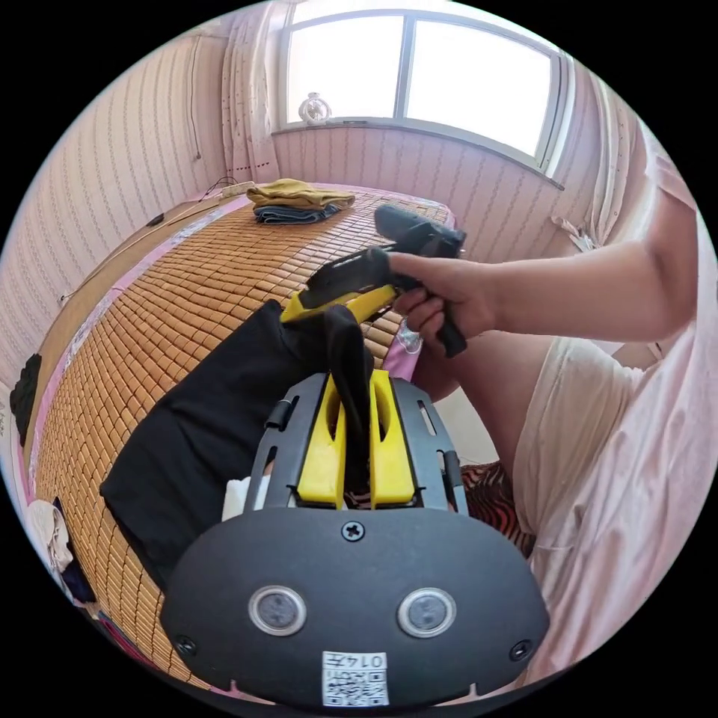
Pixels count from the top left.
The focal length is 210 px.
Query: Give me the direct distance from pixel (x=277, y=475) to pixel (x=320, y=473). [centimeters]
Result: 1.5 centimeters.
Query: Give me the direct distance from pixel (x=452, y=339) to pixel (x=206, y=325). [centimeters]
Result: 37.3 centimeters.
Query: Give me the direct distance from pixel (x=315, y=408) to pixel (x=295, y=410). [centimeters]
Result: 0.9 centimeters.
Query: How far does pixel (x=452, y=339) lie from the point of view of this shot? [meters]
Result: 0.191 meters.
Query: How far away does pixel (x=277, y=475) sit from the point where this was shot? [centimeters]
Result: 6.3 centimeters.
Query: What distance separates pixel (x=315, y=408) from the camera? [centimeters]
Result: 8.9 centimeters.
